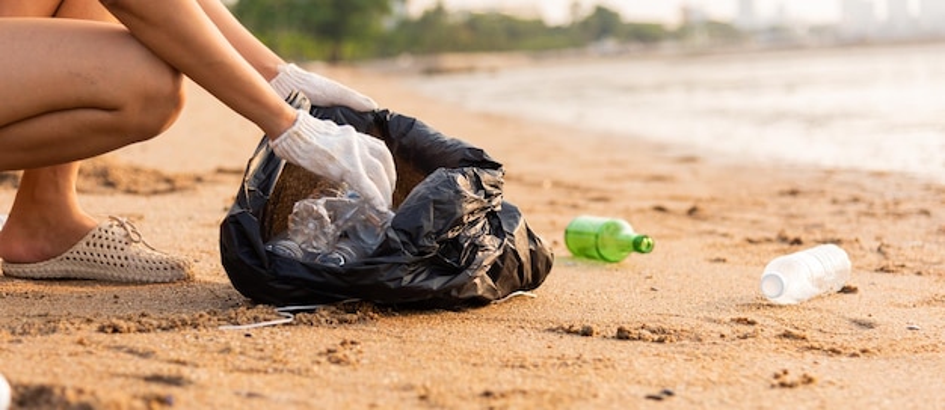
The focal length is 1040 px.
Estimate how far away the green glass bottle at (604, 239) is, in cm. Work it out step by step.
Endpoints: (563, 235), (655, 244)
True size ≈ 29.8 cm
Size in the image = sqrt((655 - 563)^2 + (244 - 235)^2) = 92 px
Distance from the camera = focal length * true size / size in the image = 1040 * 29.8 / 92 = 336.9 cm
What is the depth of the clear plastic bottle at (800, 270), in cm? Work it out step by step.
Endpoints: (759, 288), (851, 261)
True size ≈ 25.9 cm
Size in the image = sqrt((851 - 759)^2 + (288 - 261)^2) = 96 px
Distance from the camera = focal length * true size / size in the image = 1040 * 25.9 / 96 = 280.6 cm
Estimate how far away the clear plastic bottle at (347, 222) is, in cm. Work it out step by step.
Endpoints: (289, 219), (393, 219)
True size ≈ 24.8 cm
Size in the image = 393 - 289 = 104 px
Distance from the camera = focal length * true size / size in the image = 1040 * 24.8 / 104 = 248.0 cm
